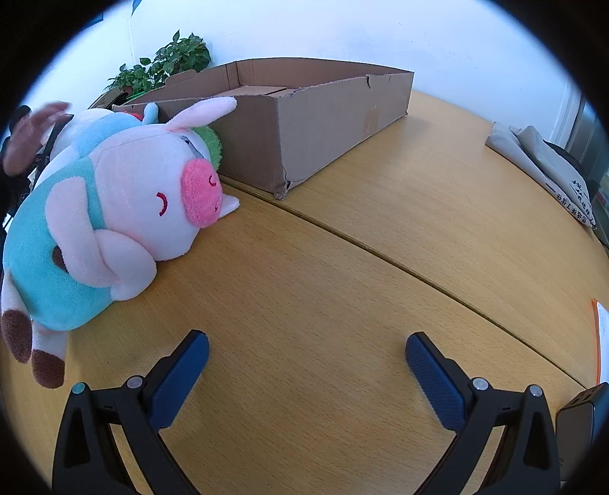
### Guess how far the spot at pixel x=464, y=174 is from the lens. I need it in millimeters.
222mm

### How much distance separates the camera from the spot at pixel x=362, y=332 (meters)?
0.117m

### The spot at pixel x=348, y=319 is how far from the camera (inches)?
4.8in

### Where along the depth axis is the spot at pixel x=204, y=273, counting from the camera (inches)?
5.5in

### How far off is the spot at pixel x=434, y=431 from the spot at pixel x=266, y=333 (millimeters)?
104mm

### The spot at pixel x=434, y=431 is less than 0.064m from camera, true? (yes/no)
no

